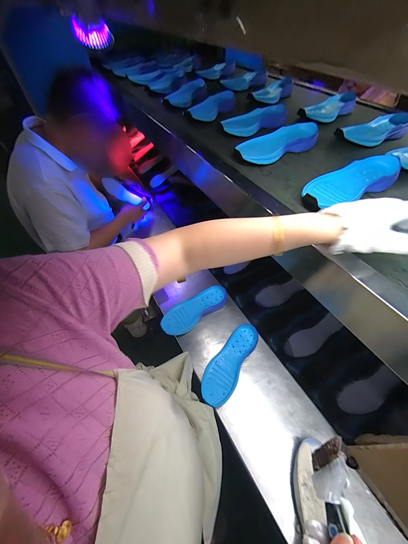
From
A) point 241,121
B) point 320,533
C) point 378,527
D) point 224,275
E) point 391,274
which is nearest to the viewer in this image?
point 320,533

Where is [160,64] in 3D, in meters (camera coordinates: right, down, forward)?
(-0.237, -1.131, 1.175)

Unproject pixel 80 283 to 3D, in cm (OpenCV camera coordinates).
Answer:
(-11.7, 1.1, 20.4)

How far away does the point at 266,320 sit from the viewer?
2.612 ft

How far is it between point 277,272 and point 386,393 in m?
0.47

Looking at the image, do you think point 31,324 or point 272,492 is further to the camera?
point 272,492

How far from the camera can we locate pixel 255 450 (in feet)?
1.77

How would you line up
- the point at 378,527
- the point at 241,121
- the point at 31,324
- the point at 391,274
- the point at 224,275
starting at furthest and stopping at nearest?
the point at 224,275, the point at 241,121, the point at 378,527, the point at 391,274, the point at 31,324

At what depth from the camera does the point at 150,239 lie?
30.5 centimetres

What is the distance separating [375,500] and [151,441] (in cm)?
61.7

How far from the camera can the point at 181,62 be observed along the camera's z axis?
1201 mm

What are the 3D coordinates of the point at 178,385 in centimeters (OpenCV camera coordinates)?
(-5.7, 24.9, 47.5)

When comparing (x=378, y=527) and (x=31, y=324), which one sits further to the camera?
(x=378, y=527)

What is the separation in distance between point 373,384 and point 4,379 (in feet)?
2.67

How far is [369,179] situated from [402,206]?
21.9cm

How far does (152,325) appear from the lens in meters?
0.89

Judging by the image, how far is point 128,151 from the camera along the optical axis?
1.27m

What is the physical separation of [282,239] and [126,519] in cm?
32.9

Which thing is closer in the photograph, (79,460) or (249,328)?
(79,460)

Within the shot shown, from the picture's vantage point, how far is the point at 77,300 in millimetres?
201

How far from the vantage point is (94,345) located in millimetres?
227

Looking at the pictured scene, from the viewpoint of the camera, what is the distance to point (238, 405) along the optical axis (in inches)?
23.65

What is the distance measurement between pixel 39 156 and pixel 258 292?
34.02 inches
